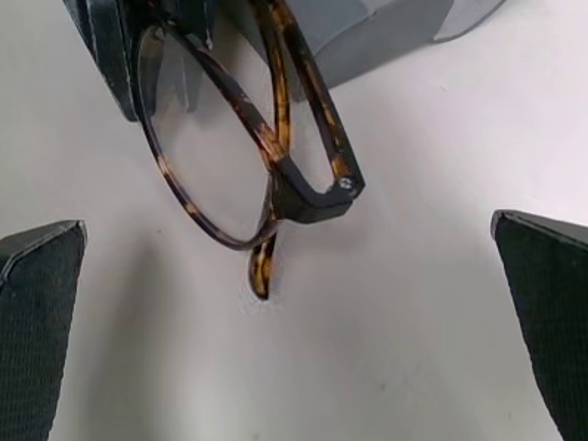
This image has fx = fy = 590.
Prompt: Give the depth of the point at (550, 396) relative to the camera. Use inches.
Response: Approximately 3.6 inches.

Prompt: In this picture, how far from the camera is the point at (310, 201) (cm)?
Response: Approximately 11.5 centimeters.

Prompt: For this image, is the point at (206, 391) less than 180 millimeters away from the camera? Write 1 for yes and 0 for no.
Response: 1

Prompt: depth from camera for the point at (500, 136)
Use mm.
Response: Approximately 179 millimeters.

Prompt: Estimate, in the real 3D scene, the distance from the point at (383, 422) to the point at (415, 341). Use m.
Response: Approximately 0.020 meters.

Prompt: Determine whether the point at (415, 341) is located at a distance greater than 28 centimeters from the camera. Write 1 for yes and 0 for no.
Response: 0

